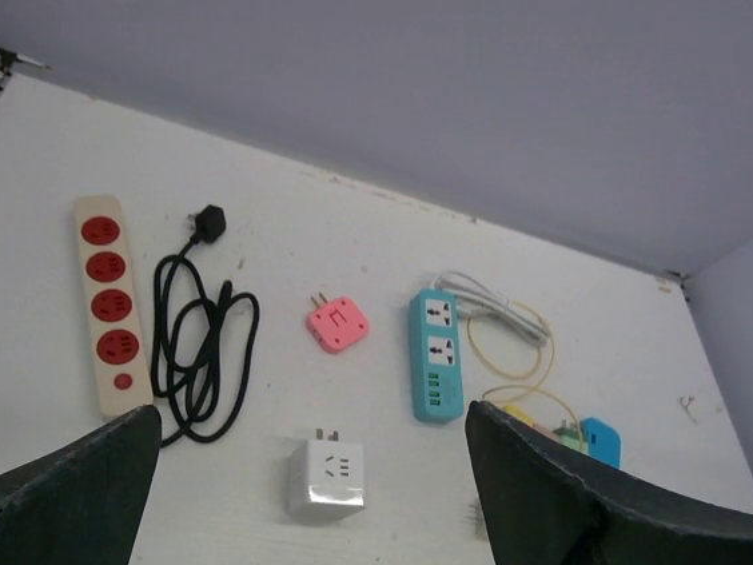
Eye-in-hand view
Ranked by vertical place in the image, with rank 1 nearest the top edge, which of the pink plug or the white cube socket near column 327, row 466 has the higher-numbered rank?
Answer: The white cube socket.
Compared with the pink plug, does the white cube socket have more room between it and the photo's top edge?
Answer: Yes.
